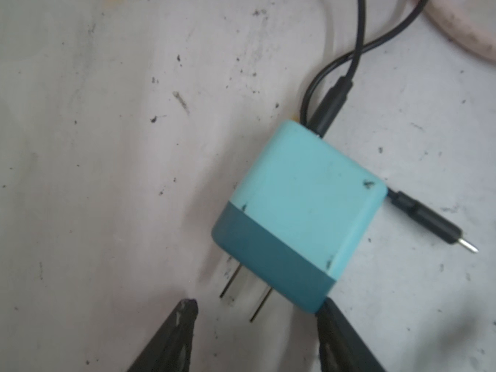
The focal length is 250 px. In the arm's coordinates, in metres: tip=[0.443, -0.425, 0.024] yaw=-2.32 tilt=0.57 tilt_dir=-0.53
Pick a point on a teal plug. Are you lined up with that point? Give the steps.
Teal plug: pixel (298, 213)
Spot straight below the gripper: (256, 308)
Error right in the picture ≈ 0.017 m
Error up in the picture ≈ 0.038 m
Picture right, in the arm's axes = (cos(yaw), sin(yaw)) = (cos(-2.32), sin(-2.32)) = (-0.681, -0.732)
Picture up, in the arm's axes = (-sin(yaw), cos(yaw)) = (0.732, -0.681)
Move = error right × picture right + error up × picture up = 0.017 × (-0.681, -0.732) + 0.038 × (0.732, -0.681) = (0.016, -0.038) m
Target = tip + move = (0.443, -0.425) + (0.016, -0.038) = (0.459, -0.463) m
Distance to move = √(0.016² + (-0.038)²) = 0.041 m
Lined up (within 0.02 m)? 0.041 ≥ 0.02, so no
